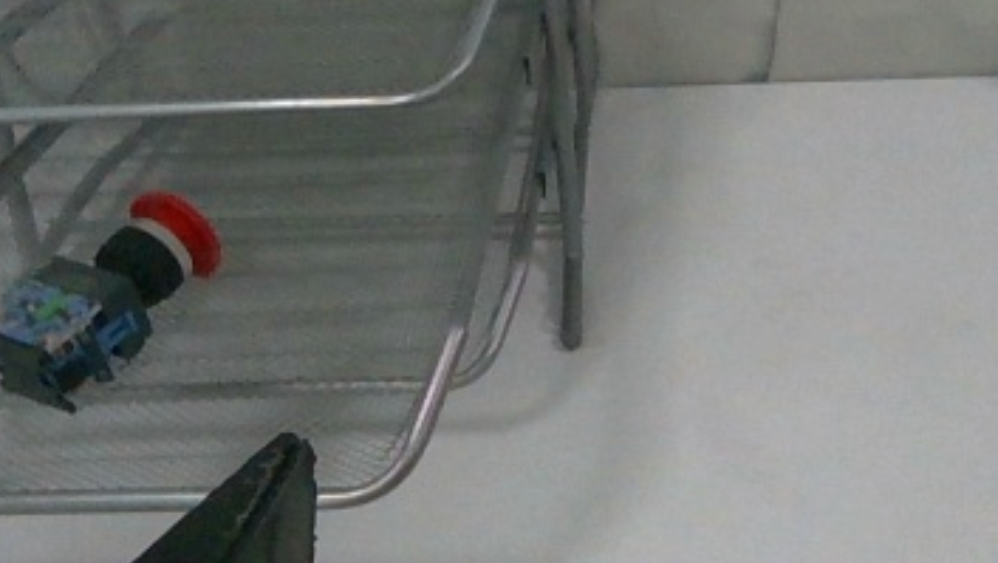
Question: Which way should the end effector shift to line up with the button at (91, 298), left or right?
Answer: I'd say left.

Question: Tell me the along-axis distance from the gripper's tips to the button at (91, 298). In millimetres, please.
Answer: 225 mm from the fingertips.

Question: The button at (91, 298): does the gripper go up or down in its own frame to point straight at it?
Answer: It's down.

